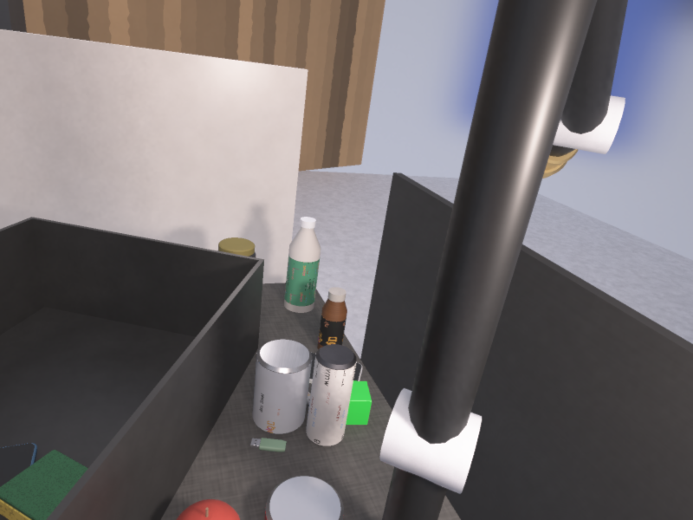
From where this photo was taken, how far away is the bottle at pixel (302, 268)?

91.1 centimeters

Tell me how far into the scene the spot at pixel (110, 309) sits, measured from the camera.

82.6 centimeters

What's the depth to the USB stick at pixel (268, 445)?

61.7 centimeters

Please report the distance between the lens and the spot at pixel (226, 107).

108.6 centimeters

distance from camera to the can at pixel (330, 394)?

59.8 centimeters

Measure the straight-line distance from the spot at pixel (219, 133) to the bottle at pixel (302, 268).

42.3 centimeters

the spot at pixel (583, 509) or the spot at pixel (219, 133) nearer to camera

the spot at pixel (583, 509)

